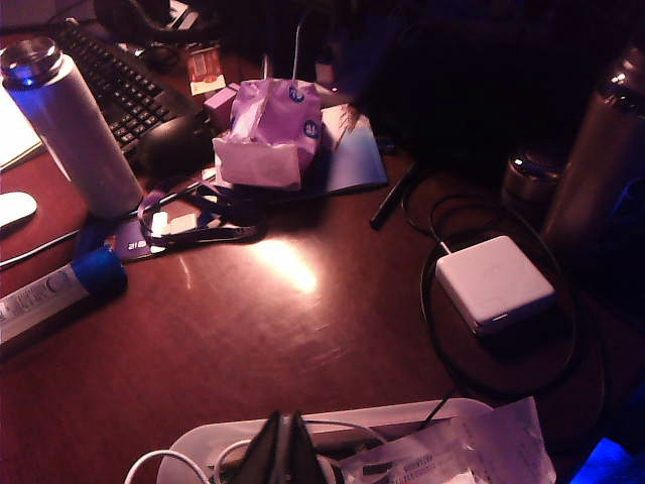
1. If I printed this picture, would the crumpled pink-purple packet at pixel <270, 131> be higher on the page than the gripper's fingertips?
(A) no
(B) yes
B
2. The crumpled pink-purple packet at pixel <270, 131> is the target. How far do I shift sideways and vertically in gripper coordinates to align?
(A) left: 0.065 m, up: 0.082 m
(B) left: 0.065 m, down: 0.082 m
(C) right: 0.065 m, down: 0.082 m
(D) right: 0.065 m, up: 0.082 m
B
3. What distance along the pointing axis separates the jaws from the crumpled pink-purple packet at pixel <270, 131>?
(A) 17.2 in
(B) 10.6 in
A
